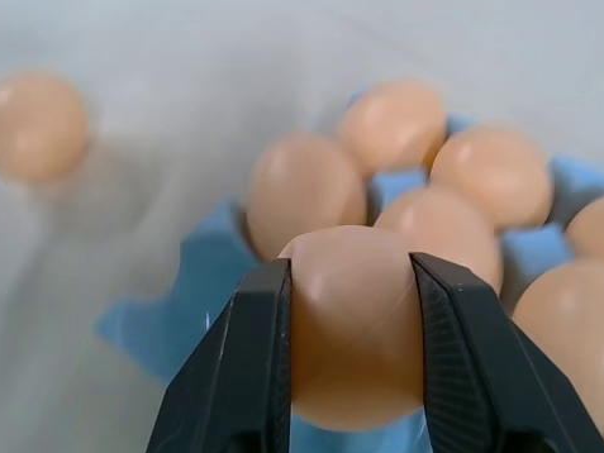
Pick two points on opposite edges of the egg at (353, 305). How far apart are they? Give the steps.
True size ≈ 3.9 cm
Opposite edges: (348, 227), (361, 429)
Size in pixels = sqrt((361 - 348)^2 + (429 - 227)^2) = 202 px
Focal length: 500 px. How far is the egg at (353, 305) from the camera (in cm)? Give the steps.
Distance = focal length * true size / size in pixels = 500 * 3.9 / 202 = 9.7 cm
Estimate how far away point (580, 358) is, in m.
0.128
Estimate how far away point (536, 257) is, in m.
0.157
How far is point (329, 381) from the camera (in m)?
0.087
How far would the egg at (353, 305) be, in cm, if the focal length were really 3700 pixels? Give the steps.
Distance = focal length * true size / size in pixels = 3700 * 3.9 / 202 = 71.4 cm
